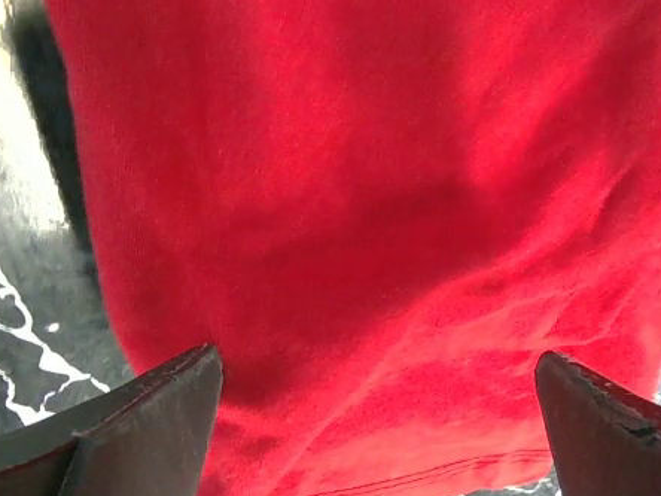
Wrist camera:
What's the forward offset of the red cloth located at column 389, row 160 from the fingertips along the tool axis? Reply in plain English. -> The red cloth: 39 mm.
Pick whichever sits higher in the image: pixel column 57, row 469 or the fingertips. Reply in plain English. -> In the image, the fingertips appear higher than pixel column 57, row 469.
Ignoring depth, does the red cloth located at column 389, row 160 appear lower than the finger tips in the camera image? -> No.
